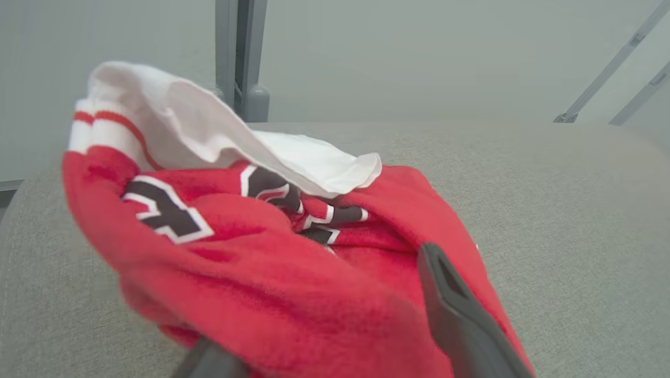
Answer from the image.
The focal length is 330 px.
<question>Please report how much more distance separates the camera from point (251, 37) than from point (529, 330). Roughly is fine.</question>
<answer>0.30 m</answer>
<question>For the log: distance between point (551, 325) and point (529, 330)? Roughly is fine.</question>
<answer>0.02 m</answer>
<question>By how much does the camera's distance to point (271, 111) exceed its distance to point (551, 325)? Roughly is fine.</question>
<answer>0.41 m</answer>
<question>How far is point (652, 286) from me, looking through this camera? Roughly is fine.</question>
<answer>0.28 m</answer>
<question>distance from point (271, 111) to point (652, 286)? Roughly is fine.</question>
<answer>0.60 m</answer>
